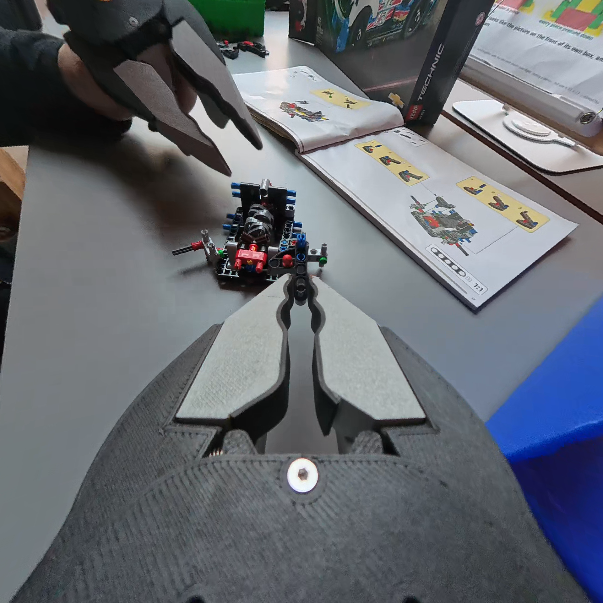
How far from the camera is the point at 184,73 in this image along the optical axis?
0.689ft

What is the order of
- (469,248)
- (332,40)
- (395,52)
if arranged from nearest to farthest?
(469,248) → (395,52) → (332,40)

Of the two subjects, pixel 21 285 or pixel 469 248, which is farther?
pixel 469 248

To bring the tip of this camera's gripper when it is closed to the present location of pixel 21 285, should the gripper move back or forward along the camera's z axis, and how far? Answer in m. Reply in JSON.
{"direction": "forward", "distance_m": 0.035}

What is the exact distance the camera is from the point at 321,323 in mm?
100

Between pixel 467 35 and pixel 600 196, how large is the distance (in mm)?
273

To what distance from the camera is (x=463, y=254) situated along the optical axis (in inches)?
9.64

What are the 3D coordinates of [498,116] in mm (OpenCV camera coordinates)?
(345, -324, 443)

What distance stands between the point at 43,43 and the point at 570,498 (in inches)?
20.95

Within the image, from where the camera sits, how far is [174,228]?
0.23 metres

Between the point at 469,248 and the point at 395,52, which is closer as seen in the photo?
the point at 469,248

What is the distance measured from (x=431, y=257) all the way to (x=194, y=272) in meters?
0.21

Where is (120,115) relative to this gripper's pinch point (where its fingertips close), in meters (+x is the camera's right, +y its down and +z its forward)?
(-0.190, -0.182, 0.114)

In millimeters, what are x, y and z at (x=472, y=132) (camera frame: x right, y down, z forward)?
(275, -272, 407)

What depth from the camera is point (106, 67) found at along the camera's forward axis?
0.19 m

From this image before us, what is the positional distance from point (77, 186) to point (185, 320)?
0.650 feet

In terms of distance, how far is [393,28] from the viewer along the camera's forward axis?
366mm

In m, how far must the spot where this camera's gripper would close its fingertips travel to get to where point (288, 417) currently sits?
0.09

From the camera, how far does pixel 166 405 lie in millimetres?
67

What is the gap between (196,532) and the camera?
0.139 feet

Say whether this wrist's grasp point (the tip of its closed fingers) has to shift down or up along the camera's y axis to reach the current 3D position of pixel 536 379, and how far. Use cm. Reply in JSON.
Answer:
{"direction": "down", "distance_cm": 6.5}

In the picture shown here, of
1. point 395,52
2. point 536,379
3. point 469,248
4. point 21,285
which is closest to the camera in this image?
point 536,379

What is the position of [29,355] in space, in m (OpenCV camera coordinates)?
(-0.175, 0.034, 0.163)

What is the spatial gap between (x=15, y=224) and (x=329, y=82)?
1117 mm

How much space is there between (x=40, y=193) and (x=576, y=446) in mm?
467

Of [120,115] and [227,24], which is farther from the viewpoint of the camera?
[227,24]

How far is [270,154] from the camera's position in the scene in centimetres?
31.5
